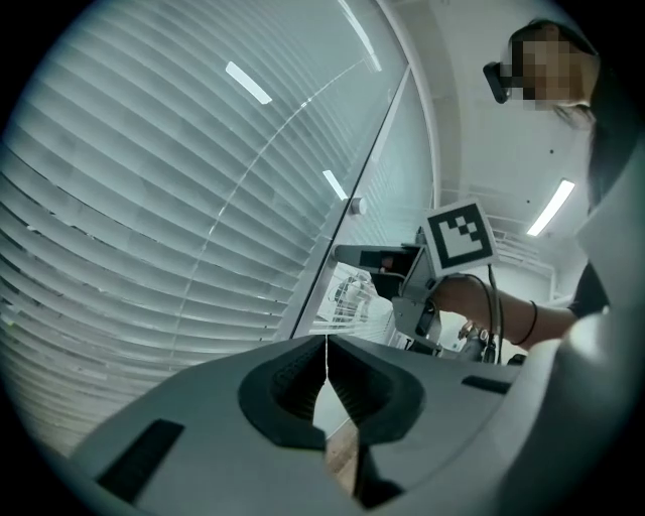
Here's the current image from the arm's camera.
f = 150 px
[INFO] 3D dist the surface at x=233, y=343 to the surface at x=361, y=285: 35 cm.
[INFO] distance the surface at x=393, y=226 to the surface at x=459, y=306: 50 cm.
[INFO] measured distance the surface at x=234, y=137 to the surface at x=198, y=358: 28 cm.
